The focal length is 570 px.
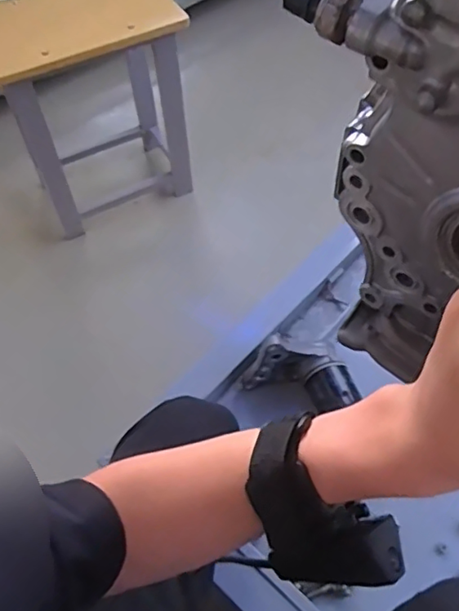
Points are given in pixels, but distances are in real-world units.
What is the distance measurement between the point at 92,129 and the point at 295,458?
4.452 ft

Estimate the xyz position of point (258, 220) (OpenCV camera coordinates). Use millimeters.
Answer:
(73, -216, 1426)

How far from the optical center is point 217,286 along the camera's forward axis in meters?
1.449

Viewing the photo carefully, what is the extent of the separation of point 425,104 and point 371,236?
0.148 m

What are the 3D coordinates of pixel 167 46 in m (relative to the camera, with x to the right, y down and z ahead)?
(-0.105, -0.436, 0.934)

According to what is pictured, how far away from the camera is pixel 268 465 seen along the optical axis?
293 millimetres

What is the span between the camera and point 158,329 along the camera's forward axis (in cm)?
141.2

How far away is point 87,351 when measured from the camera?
133.7 cm

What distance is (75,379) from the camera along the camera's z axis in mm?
1348

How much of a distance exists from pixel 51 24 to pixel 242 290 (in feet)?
2.487

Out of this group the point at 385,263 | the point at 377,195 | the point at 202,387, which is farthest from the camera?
the point at 202,387

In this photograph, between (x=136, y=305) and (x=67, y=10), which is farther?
(x=136, y=305)

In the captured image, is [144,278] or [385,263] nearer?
[385,263]

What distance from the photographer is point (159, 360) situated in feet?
4.741

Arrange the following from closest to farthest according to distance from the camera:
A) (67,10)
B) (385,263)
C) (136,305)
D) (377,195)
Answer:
(377,195) → (385,263) → (67,10) → (136,305)

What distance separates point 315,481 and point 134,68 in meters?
1.054

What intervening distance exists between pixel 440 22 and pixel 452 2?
1.3 centimetres

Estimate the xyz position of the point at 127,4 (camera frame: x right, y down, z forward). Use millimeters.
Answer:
(-190, -557, 1024)

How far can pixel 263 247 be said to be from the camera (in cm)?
145.8

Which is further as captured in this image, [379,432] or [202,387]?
[202,387]

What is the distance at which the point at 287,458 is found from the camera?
290mm

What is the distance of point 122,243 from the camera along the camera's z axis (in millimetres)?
1261

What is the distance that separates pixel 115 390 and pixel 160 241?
393mm
